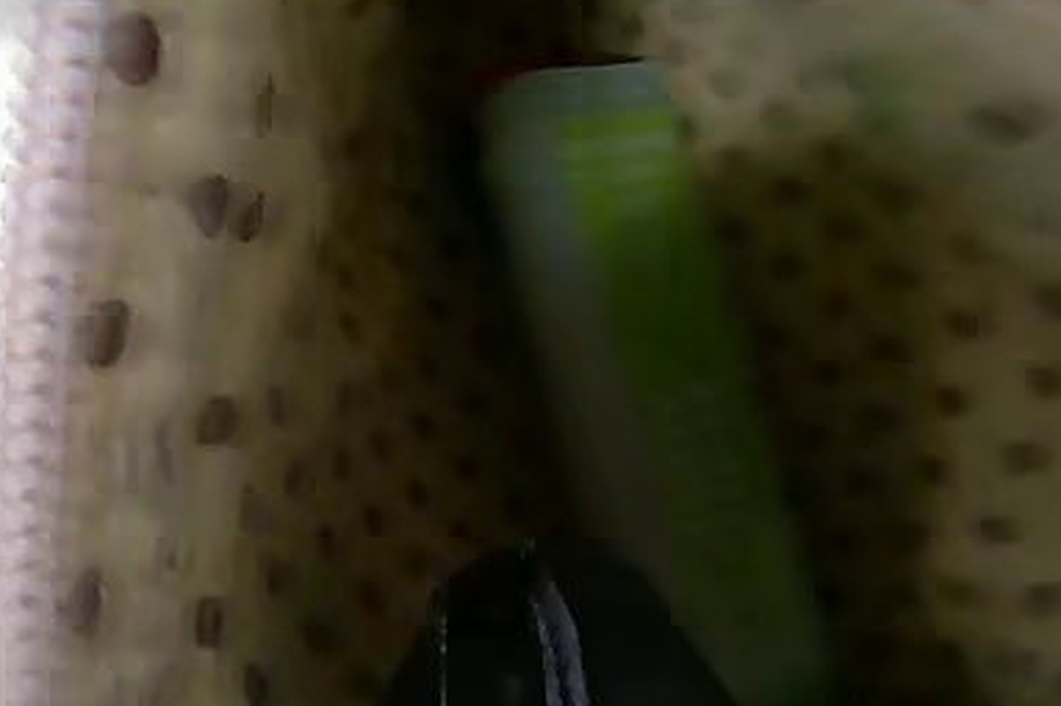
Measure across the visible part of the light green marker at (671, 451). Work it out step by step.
Real size ≈ 2.3 cm
Edges: (572, 480), (766, 424)
Size in pixels = √((766 − 572)² + (480 − 424)²) = 202 px
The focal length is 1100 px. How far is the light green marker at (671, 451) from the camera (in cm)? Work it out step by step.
Depth = focal length × real size / size in pixels = 1100 × 2.3 / 202 = 12.5 cm
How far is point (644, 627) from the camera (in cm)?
7.5
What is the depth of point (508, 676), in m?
0.071
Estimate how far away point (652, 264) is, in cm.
12.1
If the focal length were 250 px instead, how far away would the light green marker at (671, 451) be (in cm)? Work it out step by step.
Depth = focal length × real size / size in pixels = 250 × 2.3 / 202 = 2.8 cm
